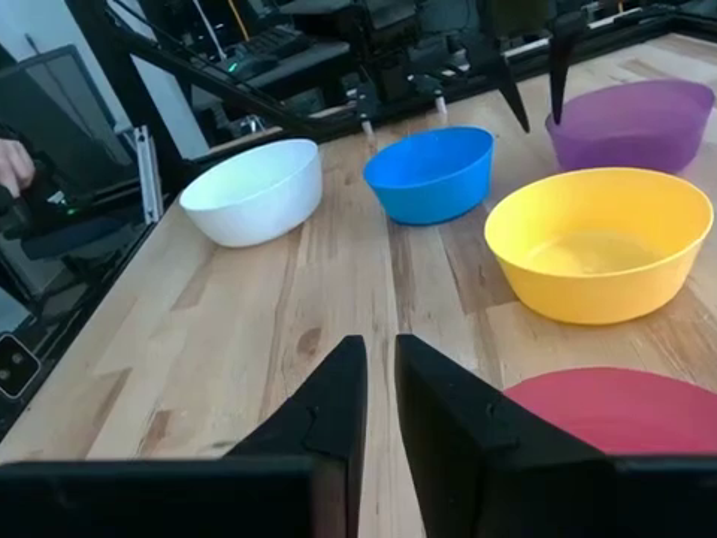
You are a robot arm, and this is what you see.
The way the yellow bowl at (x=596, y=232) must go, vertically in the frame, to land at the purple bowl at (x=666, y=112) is up.
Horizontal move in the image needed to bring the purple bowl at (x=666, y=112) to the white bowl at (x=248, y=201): left.
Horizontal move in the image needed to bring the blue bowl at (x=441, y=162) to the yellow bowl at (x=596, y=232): right.
